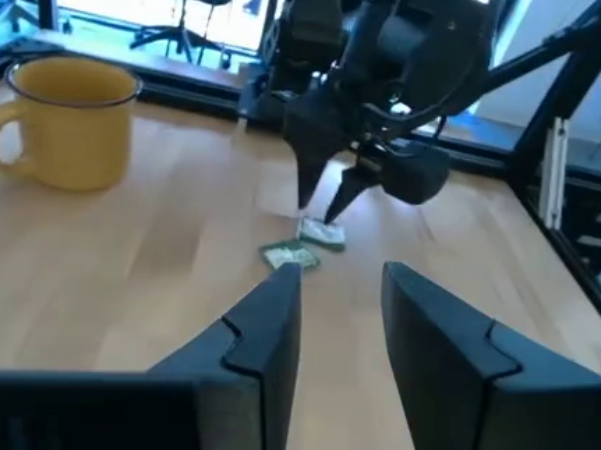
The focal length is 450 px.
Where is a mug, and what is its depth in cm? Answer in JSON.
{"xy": [69, 107], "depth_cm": 37.4}
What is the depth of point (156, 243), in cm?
40.2
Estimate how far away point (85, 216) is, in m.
0.407
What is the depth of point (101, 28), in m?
2.984
